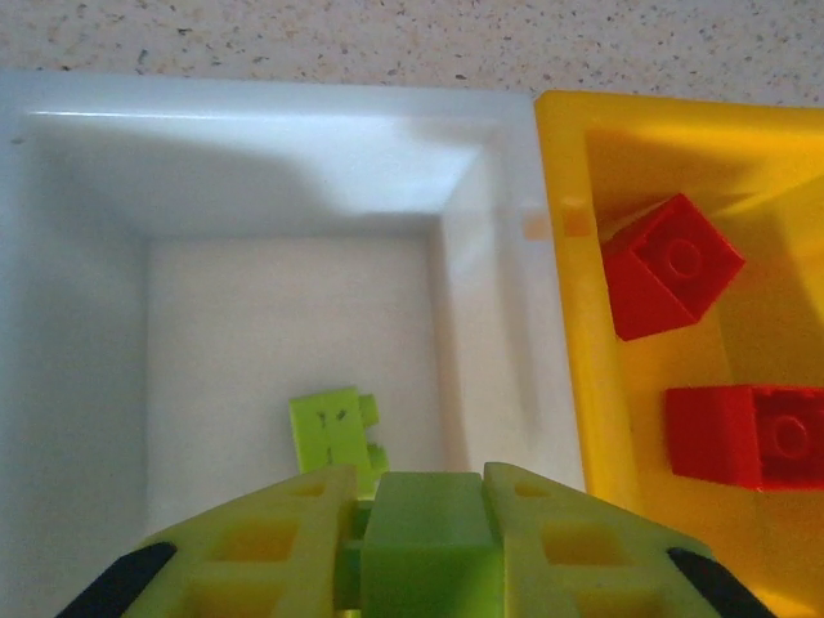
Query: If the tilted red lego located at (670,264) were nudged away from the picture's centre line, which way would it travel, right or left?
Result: right
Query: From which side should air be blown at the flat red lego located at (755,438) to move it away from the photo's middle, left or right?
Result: left
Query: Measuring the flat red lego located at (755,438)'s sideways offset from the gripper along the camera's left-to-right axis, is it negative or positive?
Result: positive
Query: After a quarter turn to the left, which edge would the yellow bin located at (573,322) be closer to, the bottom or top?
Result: top
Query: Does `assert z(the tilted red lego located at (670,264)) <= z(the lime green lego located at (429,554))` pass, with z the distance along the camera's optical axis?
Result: no
